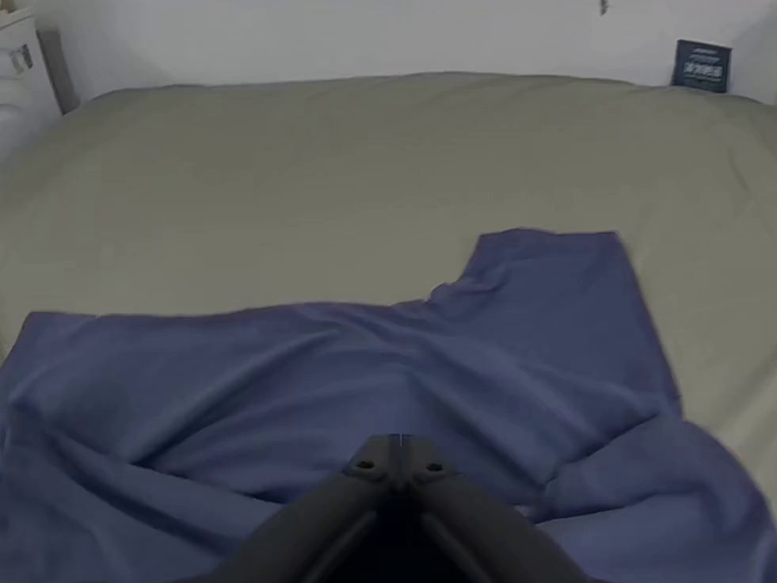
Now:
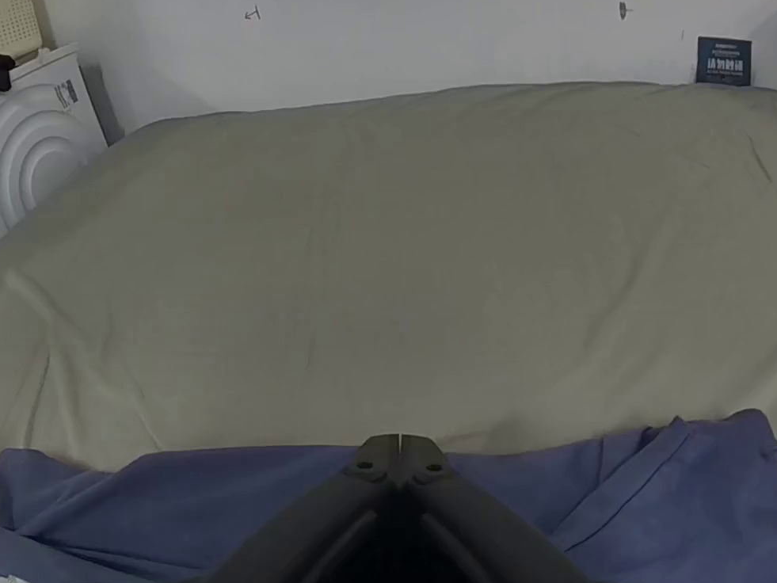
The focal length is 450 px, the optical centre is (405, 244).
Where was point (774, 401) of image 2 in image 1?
[752, 429]
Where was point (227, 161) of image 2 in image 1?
[182, 138]
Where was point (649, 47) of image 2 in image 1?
[627, 45]
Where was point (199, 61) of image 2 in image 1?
[161, 30]
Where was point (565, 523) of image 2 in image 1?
hidden
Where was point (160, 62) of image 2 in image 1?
[121, 29]
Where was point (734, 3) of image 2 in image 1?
[718, 9]
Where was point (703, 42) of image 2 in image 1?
[683, 45]
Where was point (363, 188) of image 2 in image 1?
[323, 174]
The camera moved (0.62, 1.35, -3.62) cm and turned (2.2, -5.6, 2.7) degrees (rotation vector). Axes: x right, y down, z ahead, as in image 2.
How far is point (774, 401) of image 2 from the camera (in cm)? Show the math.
Match in image 1: (752, 429)
Lens distortion: too large to triangulate
Estimated depth ≈ 27.6 cm
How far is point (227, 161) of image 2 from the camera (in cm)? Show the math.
Match in image 1: (182, 138)
Lens distortion: too large to triangulate
Estimated depth ≈ 83.8 cm
